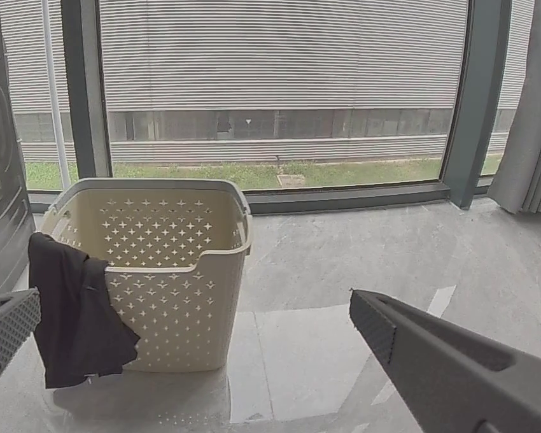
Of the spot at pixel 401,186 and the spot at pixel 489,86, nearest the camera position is the spot at pixel 489,86.
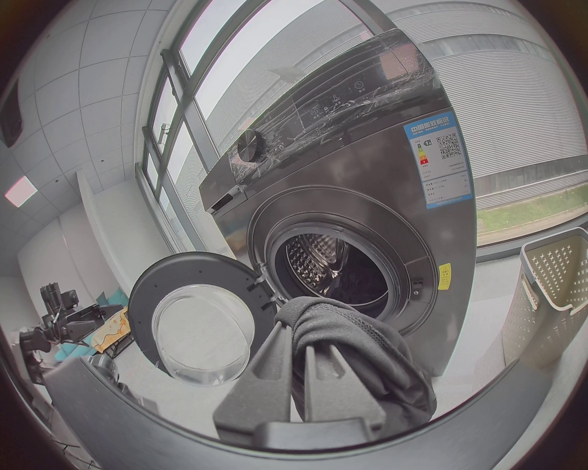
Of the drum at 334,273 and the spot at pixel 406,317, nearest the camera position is the spot at pixel 406,317.
